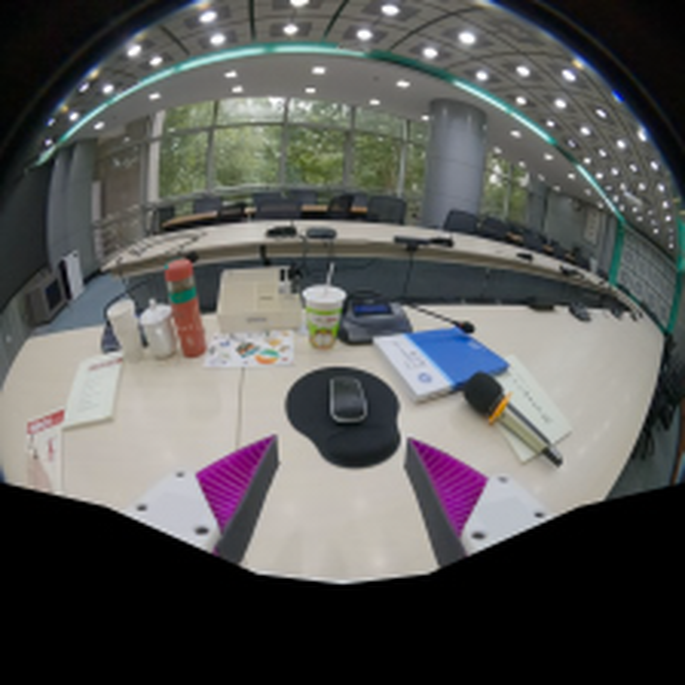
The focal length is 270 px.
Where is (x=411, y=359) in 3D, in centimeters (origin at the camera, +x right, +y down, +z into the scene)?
(15.2, 3.9, 58.3)

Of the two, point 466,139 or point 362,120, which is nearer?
point 466,139

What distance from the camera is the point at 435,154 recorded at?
3282 millimetres

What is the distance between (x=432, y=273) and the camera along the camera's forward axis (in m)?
2.250

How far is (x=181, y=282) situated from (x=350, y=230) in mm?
1735

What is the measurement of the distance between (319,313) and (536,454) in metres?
0.534

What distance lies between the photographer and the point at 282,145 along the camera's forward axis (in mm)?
3963

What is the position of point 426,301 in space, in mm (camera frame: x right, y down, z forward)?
(786, -380, 2418)

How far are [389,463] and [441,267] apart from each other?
2.197 metres

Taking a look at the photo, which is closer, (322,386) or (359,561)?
(359,561)

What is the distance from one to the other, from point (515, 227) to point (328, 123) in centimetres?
535.0

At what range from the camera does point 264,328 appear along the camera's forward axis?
675 millimetres

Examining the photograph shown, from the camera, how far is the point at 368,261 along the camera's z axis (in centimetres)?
203.0

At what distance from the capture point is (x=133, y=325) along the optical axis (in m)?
0.483

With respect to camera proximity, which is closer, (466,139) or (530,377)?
(530,377)

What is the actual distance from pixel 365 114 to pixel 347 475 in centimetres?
608.1

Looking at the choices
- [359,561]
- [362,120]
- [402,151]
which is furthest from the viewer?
[402,151]

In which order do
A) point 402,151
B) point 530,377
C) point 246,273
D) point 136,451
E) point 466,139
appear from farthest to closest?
point 402,151 > point 466,139 > point 246,273 > point 530,377 > point 136,451

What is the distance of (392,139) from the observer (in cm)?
443.5

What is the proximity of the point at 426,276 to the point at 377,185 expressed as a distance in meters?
3.908

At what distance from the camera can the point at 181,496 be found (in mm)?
76

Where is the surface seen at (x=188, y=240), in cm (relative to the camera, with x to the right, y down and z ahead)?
(-116.4, -76.4, 166.1)

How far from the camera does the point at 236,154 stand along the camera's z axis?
3.787 meters
